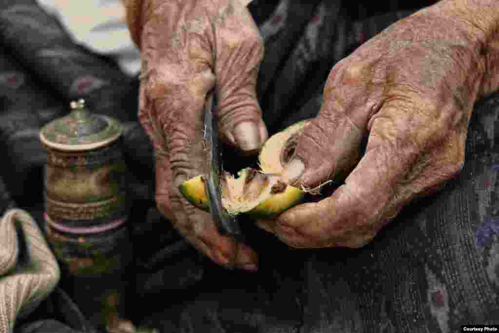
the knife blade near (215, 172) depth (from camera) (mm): 427
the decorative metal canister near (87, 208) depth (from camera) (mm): 551
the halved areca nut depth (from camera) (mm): 443
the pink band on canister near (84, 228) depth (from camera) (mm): 554
